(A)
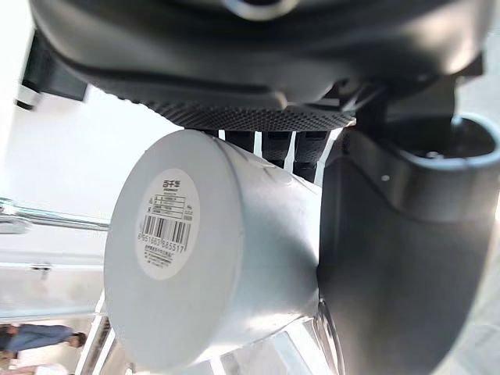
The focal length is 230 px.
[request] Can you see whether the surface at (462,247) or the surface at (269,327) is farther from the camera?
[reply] The surface at (269,327).
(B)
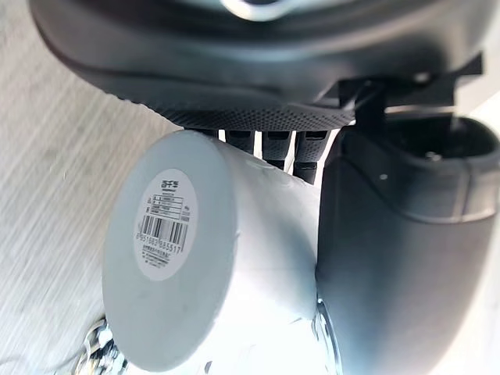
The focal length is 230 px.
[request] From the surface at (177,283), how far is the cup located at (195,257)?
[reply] Roughly 0.9 cm.
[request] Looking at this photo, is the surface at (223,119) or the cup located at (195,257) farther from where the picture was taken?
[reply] The surface at (223,119).
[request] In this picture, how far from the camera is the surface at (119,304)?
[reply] Roughly 7.1 cm.
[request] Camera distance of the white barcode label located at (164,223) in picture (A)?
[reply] Roughly 7.0 cm.
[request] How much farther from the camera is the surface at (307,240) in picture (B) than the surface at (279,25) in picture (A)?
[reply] 3.1 cm.
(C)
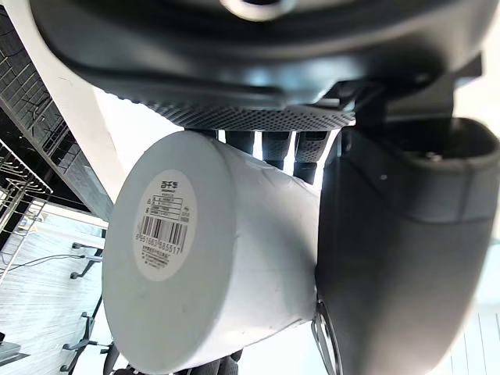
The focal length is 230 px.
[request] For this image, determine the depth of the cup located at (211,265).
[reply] Roughly 5.4 cm.
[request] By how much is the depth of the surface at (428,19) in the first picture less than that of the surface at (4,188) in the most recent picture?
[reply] 47.2 cm.
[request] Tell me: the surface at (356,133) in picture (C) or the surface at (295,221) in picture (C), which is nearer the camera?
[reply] The surface at (356,133) in picture (C).
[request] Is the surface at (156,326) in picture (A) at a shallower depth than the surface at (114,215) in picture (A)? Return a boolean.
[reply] True
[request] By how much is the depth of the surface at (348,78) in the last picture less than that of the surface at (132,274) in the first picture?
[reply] 2.7 cm.
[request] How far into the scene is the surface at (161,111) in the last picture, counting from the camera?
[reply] Roughly 6.9 cm.
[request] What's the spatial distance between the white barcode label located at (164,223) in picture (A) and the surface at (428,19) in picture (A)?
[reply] Roughly 7.4 cm.
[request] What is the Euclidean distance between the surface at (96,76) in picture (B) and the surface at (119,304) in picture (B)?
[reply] Roughly 6.3 cm.
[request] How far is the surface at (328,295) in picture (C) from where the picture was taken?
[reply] Roughly 6.4 cm.
